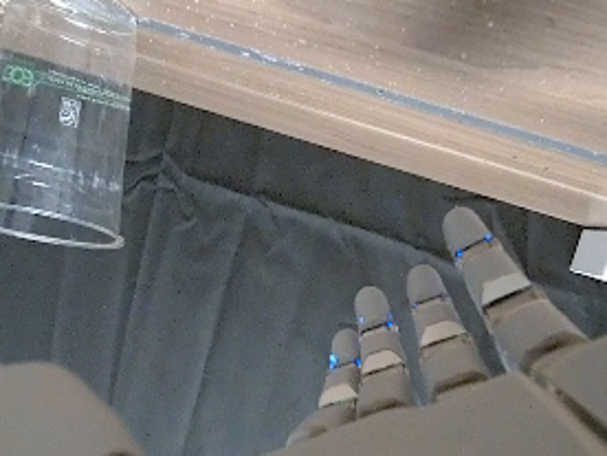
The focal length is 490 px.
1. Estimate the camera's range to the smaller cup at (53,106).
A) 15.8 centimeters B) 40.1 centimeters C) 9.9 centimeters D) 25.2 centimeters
D)
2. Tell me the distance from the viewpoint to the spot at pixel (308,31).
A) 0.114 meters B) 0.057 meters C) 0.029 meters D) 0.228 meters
D)
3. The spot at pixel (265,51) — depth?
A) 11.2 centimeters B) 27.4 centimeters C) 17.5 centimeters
B)
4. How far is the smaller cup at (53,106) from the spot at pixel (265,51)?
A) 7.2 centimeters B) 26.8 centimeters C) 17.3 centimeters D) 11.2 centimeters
D)
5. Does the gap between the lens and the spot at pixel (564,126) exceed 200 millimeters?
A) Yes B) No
A)
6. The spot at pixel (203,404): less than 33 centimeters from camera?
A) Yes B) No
B)
